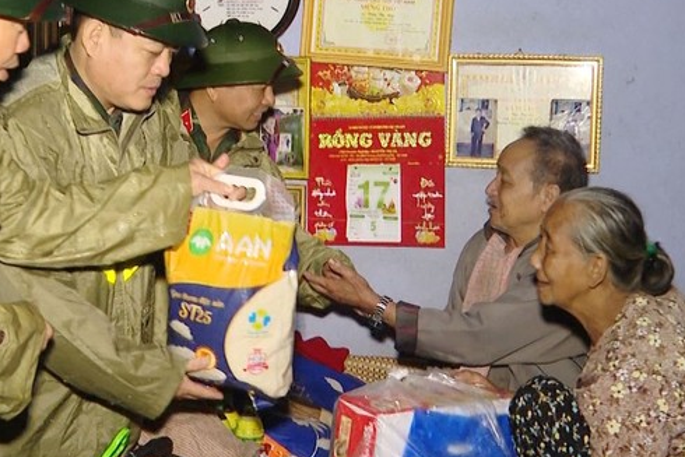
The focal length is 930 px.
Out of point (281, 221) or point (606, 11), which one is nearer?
point (281, 221)

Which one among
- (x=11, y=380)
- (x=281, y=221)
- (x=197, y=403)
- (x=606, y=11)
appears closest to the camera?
(x=11, y=380)

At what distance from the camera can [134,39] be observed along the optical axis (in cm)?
239

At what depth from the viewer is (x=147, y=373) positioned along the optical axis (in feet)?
7.70

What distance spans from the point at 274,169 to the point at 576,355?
1.29 meters

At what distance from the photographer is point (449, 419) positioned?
2319 millimetres

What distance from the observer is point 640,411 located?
89.3 inches

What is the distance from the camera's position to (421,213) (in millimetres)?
3903

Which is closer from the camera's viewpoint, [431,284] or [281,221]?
[281,221]

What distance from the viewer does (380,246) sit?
3957mm

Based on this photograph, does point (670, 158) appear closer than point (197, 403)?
No

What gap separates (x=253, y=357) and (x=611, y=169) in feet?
6.78

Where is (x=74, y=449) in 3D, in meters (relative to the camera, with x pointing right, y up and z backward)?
(-0.73, -0.60, -2.52)

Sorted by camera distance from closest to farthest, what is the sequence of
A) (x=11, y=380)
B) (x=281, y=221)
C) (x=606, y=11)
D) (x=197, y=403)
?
(x=11, y=380) < (x=281, y=221) < (x=197, y=403) < (x=606, y=11)

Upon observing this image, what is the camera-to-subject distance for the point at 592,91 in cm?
376

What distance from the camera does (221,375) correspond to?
2313 mm

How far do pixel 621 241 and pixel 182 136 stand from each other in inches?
53.2

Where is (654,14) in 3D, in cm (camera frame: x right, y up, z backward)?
(120, 83, -370)

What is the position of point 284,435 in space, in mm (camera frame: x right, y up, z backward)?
(-199, -695, -3188)

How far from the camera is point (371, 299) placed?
3.31 m

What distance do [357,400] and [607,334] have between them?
64 centimetres

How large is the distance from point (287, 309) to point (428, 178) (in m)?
1.73

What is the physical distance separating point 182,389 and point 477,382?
0.87 m
